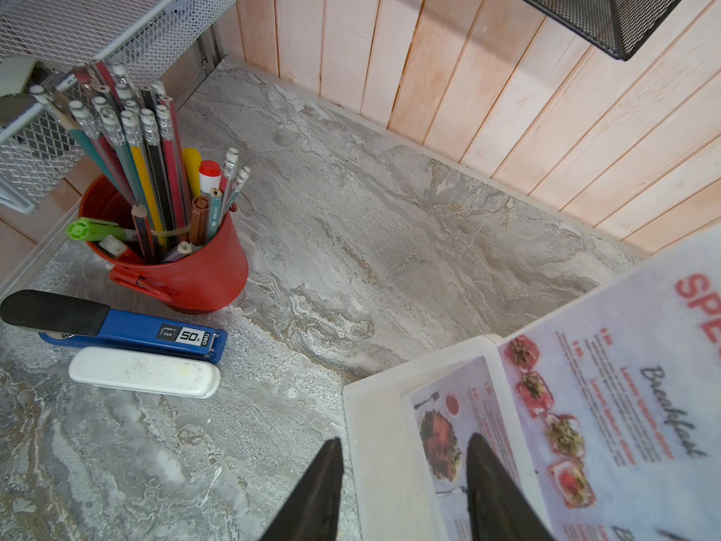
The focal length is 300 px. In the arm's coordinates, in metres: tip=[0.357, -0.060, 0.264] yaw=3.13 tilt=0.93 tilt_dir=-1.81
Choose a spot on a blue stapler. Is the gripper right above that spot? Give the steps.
Blue stapler: pixel (119, 330)
Where the gripper would land: (334, 432)
Error right in the image ~ -0.190 m
Error up in the image ~ 0.075 m
Image right, in the arm's axes = (cos(yaw), sin(yaw)) = (cos(3.13), sin(3.13)) = (-1.000, 0.012)
Image up, in the arm's axes = (-sin(yaw), cos(yaw)) = (-0.012, -1.000)
Move = error right * image right + error up * image up = -0.190 * (-1.000, 0.012) + 0.075 * (-0.012, -1.000) = (0.189, -0.077) m
Goal = tip + move = (0.357, -0.060) + (0.189, -0.077) = (0.546, -0.137) m
Distance to move = sqrt(0.189**2 + (-0.077)**2) = 0.204 m
Lined up (within 0.02 m)? 0.204 >= 0.02, so no
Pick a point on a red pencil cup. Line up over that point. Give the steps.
Red pencil cup: pixel (190, 276)
Where the gripper would land: (334, 432)
Error right in the image ~ -0.133 m
Error up in the image ~ 0.110 m
Image right, in the arm's axes = (cos(yaw), sin(yaw)) = (cos(3.13), sin(3.13)) = (-1.000, 0.012)
Image up, in the arm's axes = (-sin(yaw), cos(yaw)) = (-0.012, -1.000)
Move = error right * image right + error up * image up = -0.133 * (-1.000, 0.012) + 0.110 * (-0.012, -1.000) = (0.132, -0.112) m
Goal = tip + move = (0.357, -0.060) + (0.132, -0.112) = (0.489, -0.172) m
Distance to move = sqrt(0.132**2 + (-0.112)**2) = 0.173 m
Lined up before moving (within 0.02 m)? 0.173 >= 0.02, so no
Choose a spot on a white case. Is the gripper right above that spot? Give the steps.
White case: pixel (143, 372)
Where the gripper would land: (334, 432)
Error right in the image ~ -0.167 m
Error up in the image ~ 0.045 m
Image right, in the arm's axes = (cos(yaw), sin(yaw)) = (cos(3.13), sin(3.13)) = (-1.000, 0.012)
Image up, in the arm's axes = (-sin(yaw), cos(yaw)) = (-0.012, -1.000)
Move = error right * image right + error up * image up = -0.167 * (-1.000, 0.012) + 0.045 * (-0.012, -1.000) = (0.166, -0.047) m
Goal = tip + move = (0.357, -0.060) + (0.166, -0.047) = (0.523, -0.107) m
Distance to move = sqrt(0.166**2 + (-0.047)**2) = 0.173 m
Lined up (within 0.02 m)? 0.173 >= 0.02, so no
